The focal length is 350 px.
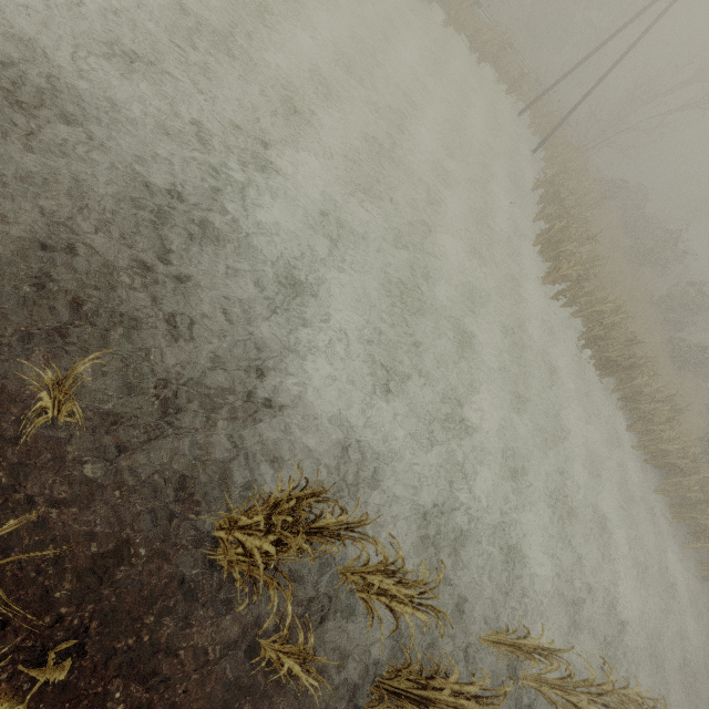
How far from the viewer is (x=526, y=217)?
17484mm

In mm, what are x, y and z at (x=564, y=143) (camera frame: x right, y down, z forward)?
(13583, -13655, 22938)

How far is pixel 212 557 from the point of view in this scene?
150 inches

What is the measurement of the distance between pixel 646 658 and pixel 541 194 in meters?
20.9

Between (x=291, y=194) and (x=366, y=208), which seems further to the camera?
(x=366, y=208)

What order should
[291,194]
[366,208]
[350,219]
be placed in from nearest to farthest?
1. [291,194]
2. [350,219]
3. [366,208]

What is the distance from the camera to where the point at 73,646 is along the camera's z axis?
10.7 feet

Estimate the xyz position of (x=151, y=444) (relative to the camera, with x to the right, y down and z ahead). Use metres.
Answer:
(-2.43, 1.08, 4.25)

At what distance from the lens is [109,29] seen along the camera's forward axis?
614 centimetres

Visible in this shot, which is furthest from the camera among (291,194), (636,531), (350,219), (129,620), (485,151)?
(485,151)

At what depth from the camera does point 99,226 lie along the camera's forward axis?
189 inches

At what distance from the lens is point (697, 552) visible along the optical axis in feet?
49.4

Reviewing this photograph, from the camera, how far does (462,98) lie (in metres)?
18.7

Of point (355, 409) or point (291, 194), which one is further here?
point (291, 194)

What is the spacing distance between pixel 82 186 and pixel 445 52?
75.3 ft

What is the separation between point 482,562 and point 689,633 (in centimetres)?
1103

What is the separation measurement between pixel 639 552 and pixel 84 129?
17.8 meters

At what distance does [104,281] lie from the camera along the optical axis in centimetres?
459

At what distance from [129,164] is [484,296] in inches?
391

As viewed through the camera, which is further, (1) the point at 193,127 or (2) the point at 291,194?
(2) the point at 291,194

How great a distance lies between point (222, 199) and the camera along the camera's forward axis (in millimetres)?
6309

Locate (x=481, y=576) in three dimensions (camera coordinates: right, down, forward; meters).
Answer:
(2.47, 4.32, 6.90)

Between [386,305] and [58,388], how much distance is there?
6.26 meters
